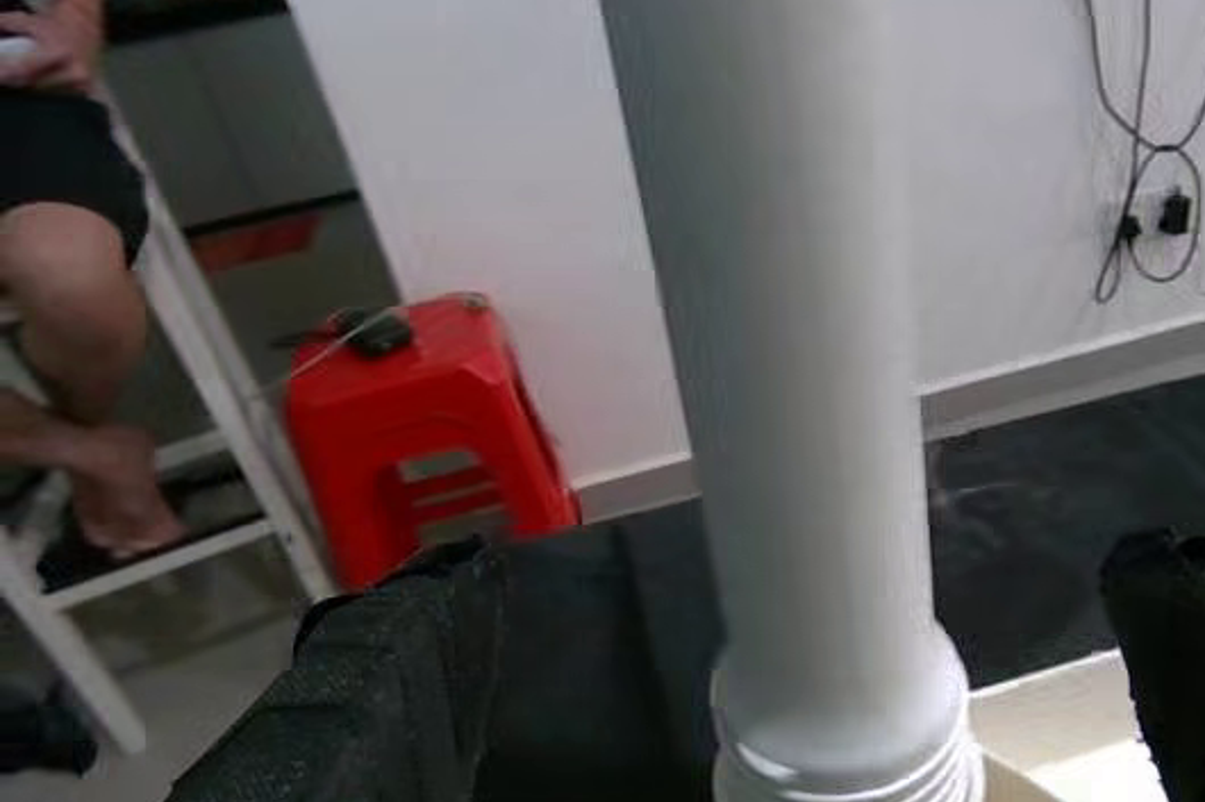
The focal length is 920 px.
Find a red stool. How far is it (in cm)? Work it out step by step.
Location: (446, 396)
Opposite edges: (309, 479), (528, 403)
Apparent span = √((528 - 309)² + (479 - 403)²) = 232 px
True span ≈ 27.5 cm
Depth = focal length · true span / apparent span = 920 · 27.5 / 232 = 109.1 cm
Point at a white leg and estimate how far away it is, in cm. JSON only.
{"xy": [53, 630], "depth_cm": 123.8}
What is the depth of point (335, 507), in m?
1.130
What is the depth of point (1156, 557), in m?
0.089
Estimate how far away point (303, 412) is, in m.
1.055
